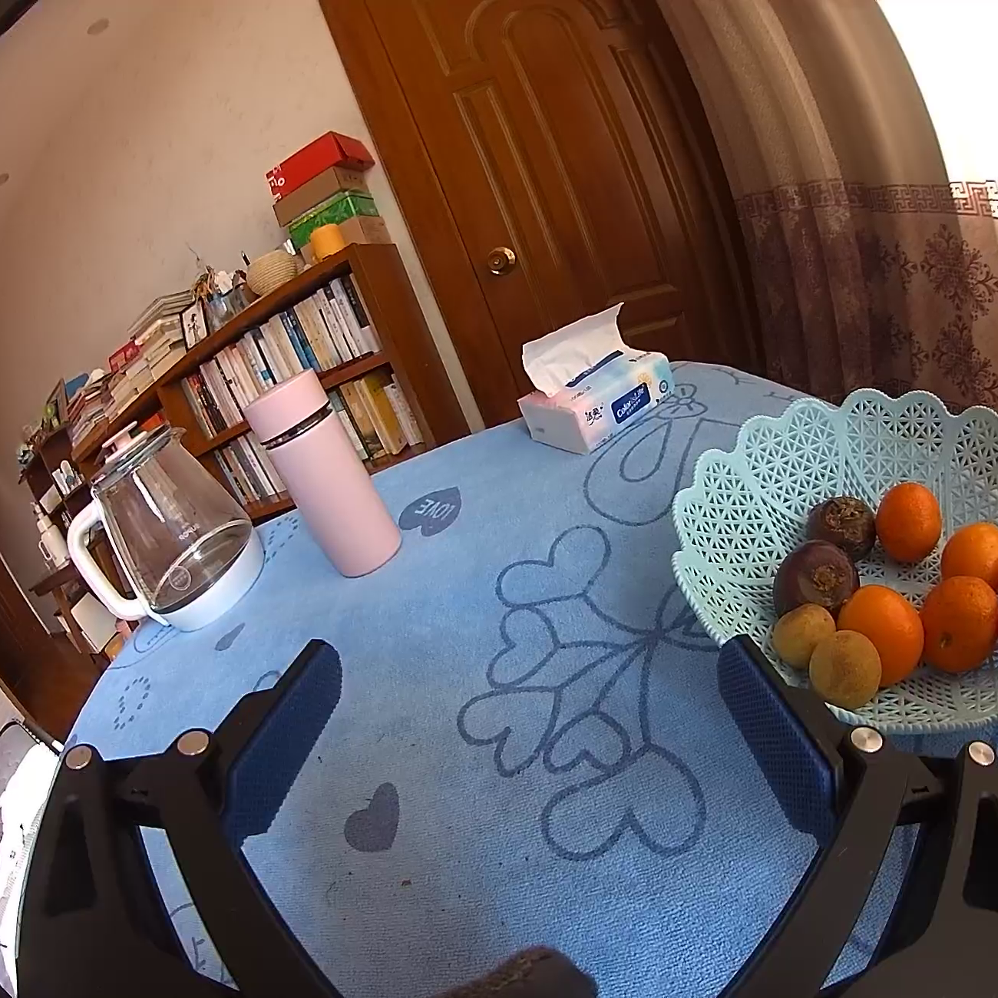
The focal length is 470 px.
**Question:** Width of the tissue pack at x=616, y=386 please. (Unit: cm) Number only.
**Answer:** 14.4

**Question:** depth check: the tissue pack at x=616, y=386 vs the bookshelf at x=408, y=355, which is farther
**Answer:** bookshelf

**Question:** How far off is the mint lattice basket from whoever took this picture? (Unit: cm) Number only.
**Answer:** 23.0

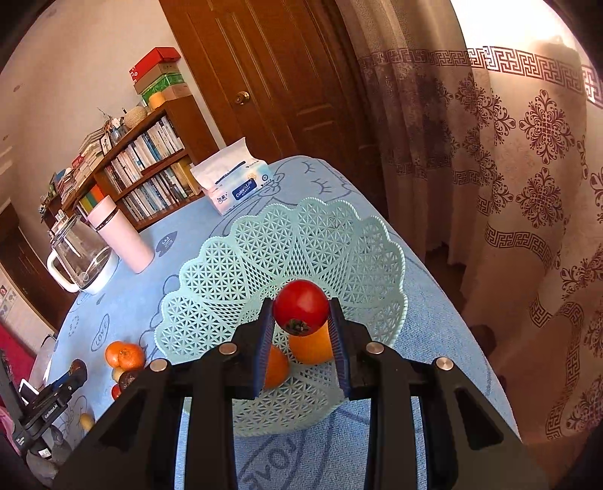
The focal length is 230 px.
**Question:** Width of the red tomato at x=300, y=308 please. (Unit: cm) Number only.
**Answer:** 2.7

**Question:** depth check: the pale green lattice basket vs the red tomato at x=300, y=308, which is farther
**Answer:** pale green lattice basket

